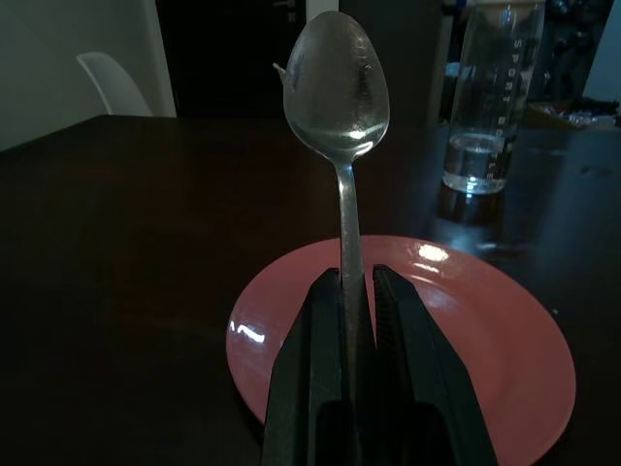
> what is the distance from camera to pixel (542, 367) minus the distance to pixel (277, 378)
14.1 cm
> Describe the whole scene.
In a dimly lit room, a black gripper holds a metal spoon over a pink plate on a dark table. A clear bottle with some liquid in it stands behind the plate on the right. A white curved object, possibly a chair back, and a dark door are in the background.
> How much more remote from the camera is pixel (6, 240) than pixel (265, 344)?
14.1 cm
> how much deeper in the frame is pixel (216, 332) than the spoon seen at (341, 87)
12.6 cm
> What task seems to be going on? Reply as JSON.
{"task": "holding a spoon over a plate, perhaps to pick it up or place it"}
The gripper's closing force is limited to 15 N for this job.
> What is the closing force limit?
The closing force limit is 15 N.
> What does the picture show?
A black gripper holds a metal spoon above a pink plate on a dark table.
